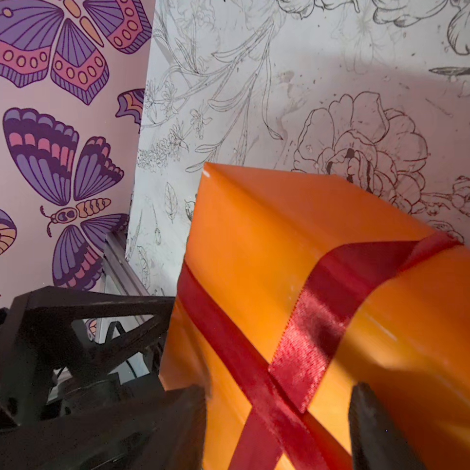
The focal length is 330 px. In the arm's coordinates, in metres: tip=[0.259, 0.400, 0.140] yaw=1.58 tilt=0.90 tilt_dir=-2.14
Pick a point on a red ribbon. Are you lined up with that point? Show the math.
Red ribbon: pixel (278, 384)
Where the gripper would land if lowered straight down: (318, 381)
Offset right in the image ~ -0.019 m
Offset up in the image ~ -0.008 m
Image right, in the arm's axes = (cos(yaw), sin(yaw)) = (cos(1.58), sin(1.58)) = (-0.009, 1.000)
Image up, in the arm's axes = (-sin(yaw), cos(yaw)) = (-1.000, -0.009)
Move = offset right * image right + offset up * image up = -0.019 * (-0.009, 1.000) + (-0.008) * (-1.000, -0.009) = (0.008, -0.019) m
Target = tip + move = (0.259, 0.400) + (0.008, -0.019) = (0.267, 0.381) m
Length of the move = sqrt(0.008**2 + (-0.019)**2) = 0.021 m
Lined up (within 0.02 m)? 0.021 >= 0.02, so no
